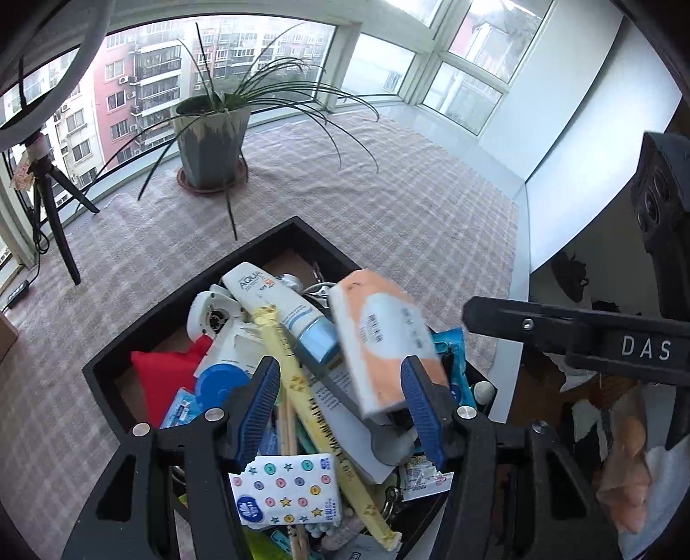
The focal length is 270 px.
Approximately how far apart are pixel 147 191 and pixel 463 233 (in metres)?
0.659

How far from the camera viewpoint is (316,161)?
532mm

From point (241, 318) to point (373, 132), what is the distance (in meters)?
0.746

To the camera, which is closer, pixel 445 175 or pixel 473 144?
pixel 445 175

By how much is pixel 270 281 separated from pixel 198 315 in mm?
81

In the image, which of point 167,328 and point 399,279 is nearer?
point 167,328

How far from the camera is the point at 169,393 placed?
18.7 cm

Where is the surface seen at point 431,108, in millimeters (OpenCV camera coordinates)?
(544, -1102, 1242)

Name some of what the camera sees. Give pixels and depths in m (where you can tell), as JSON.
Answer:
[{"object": "sunscreen tube", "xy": [280, 302], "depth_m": 0.241}, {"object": "orange-and-white tissue pack", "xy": [380, 340]}, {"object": "black tray", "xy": [142, 328], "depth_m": 0.213}, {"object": "potted plant", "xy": [211, 142], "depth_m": 0.315}, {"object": "red pouch", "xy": [164, 379], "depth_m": 0.190}]

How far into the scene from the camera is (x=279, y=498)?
5.29 inches

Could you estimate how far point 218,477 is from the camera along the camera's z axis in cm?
4.8

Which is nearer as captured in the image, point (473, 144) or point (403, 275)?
point (403, 275)

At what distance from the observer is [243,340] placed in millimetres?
222

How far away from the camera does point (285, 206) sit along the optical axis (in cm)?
42.4

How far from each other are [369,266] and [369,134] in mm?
548

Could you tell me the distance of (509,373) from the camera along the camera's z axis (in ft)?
1.175

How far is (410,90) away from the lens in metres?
1.174

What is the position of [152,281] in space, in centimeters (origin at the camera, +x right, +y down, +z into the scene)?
(-24.9, -1.4, 28.4)
